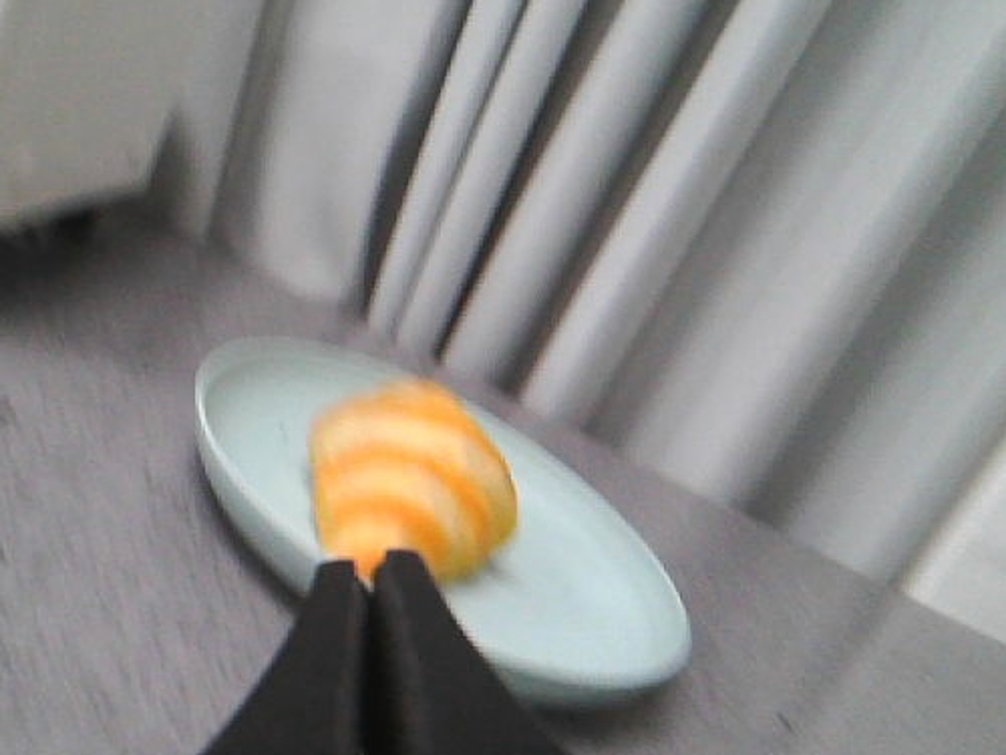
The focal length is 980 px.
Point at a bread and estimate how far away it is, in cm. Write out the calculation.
Location: (407, 472)
Opposite edges: (315, 487), (509, 474)
Apparent size = √((509 - 315)² + (487 - 474)²) = 194 px
Physical size ≈ 7.4 cm
Depth = focal length × physical size / apparent size = 980 × 7.4 / 194 = 37.4 cm
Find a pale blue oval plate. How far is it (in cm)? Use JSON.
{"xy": [574, 613], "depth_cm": 38.8}
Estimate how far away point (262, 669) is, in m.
0.279
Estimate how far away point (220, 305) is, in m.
0.534
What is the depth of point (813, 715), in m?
0.417
